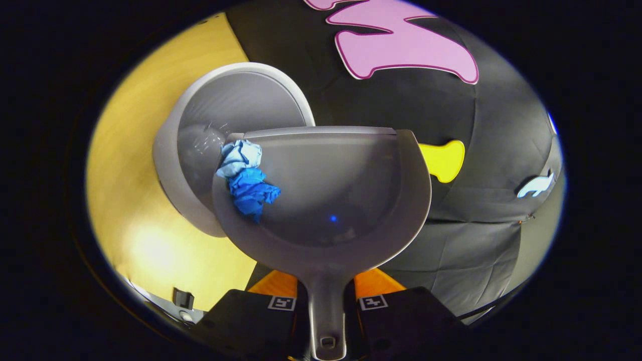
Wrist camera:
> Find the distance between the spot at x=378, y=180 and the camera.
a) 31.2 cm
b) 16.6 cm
b)
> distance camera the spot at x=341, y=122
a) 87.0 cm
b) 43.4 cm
b)
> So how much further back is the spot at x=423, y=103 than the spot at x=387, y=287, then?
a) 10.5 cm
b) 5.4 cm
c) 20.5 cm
c)
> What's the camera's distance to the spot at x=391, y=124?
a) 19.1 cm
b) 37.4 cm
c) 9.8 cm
b)
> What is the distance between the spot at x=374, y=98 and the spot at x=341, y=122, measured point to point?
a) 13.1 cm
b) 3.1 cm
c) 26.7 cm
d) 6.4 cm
a)
